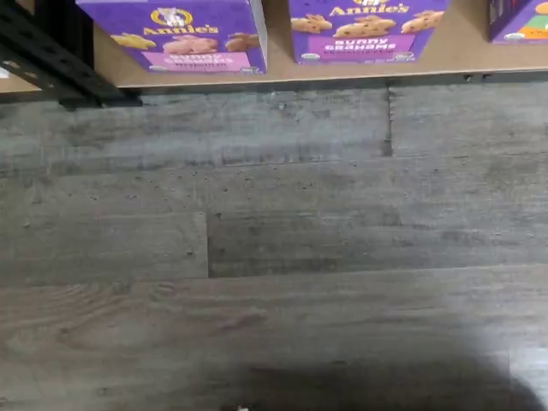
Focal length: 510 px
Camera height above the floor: 657mm
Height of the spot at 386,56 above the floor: 96mm
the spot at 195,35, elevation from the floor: 205mm
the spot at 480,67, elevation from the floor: 69mm
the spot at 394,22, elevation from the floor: 187mm
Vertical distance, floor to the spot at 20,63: 174mm
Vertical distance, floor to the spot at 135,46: 178mm
